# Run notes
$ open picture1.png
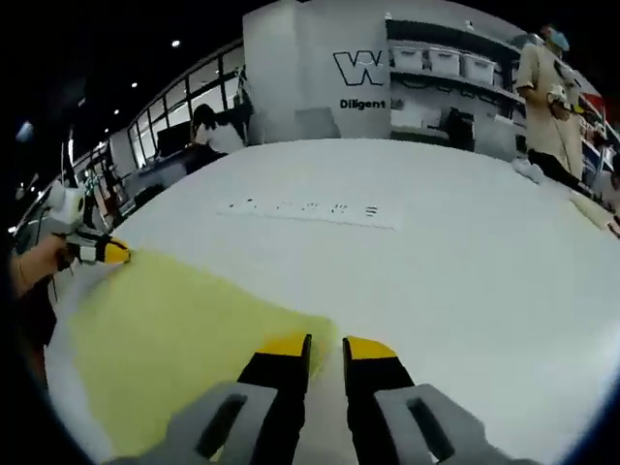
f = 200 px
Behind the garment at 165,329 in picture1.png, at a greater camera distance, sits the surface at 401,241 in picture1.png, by 7.2 centimetres.
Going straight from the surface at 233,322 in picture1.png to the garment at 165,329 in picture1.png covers 7.5 centimetres.
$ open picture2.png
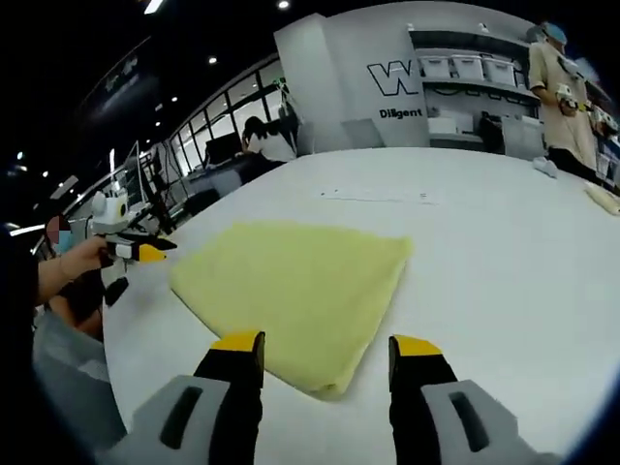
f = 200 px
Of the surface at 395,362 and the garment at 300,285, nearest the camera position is the surface at 395,362.
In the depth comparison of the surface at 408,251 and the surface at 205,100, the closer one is the surface at 408,251.
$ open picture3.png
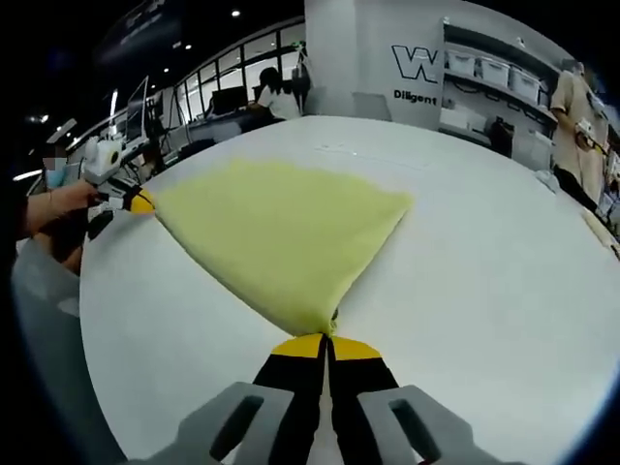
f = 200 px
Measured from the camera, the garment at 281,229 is 20.9 centimetres away.
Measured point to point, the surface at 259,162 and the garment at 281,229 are 24.9 centimetres apart.
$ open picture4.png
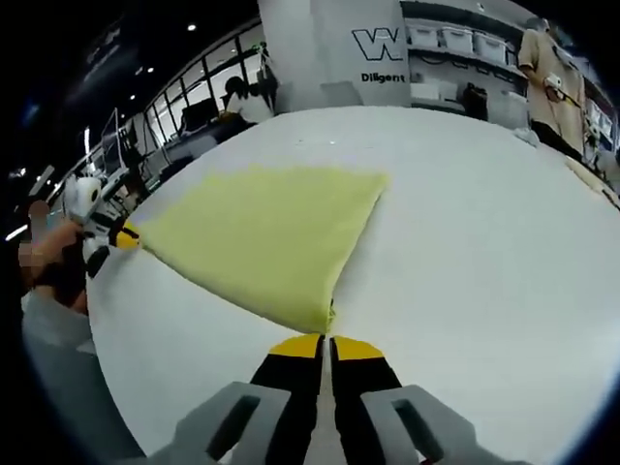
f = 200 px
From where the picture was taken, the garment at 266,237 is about 20.6 centimetres away.
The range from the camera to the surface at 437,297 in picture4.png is 13.0 centimetres.
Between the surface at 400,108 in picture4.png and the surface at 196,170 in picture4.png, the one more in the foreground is the surface at 196,170 in picture4.png.
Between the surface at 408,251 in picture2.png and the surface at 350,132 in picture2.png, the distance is 178.2 centimetres.
